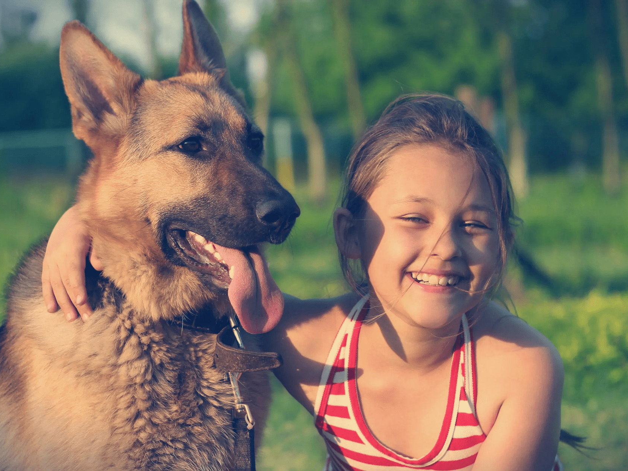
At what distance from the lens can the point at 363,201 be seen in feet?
7.34

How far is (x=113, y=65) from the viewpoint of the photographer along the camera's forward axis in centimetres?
236

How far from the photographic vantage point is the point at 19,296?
7.50ft

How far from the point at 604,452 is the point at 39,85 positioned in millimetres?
24919

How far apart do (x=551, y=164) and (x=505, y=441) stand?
24.6 m

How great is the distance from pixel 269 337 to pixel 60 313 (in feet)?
2.59

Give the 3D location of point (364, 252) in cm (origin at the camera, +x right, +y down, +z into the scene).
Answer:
(19, 7, 223)

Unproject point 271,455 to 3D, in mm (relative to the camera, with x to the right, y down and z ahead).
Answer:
(-256, 1335, 3533)

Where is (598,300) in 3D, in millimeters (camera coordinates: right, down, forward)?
(2449, 561, 4969)

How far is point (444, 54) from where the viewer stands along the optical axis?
28817 mm

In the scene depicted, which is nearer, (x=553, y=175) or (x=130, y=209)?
(x=130, y=209)

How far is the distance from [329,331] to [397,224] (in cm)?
57

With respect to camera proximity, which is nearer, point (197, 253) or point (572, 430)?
point (197, 253)

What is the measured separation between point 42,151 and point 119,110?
1843cm

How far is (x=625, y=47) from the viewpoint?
49.9ft

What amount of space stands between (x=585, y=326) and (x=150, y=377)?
3.68 meters

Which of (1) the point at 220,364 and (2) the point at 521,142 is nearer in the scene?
(1) the point at 220,364

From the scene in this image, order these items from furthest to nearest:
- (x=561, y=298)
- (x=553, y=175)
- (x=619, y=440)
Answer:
(x=553, y=175) → (x=561, y=298) → (x=619, y=440)

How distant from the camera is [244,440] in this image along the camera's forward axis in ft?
6.79

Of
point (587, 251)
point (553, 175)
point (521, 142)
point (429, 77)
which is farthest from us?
point (429, 77)

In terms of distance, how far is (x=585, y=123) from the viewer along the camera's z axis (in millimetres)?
25084

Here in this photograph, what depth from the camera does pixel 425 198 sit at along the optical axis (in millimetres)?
2006

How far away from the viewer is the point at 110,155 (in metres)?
2.38
